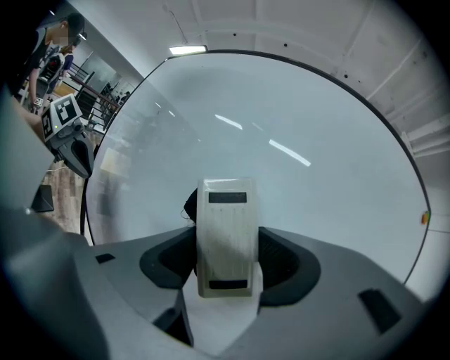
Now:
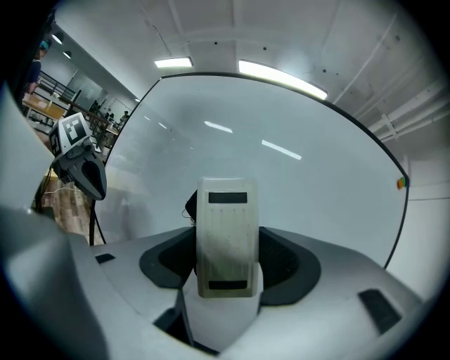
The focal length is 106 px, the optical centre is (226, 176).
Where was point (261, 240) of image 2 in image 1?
on the gripper
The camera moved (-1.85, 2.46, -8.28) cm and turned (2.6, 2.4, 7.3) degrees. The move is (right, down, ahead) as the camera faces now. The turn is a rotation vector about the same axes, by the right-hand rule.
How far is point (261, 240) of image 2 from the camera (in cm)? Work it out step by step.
In image 1: it moves with the camera, so can't triangulate
Depth by eye ≈ 7.6 cm
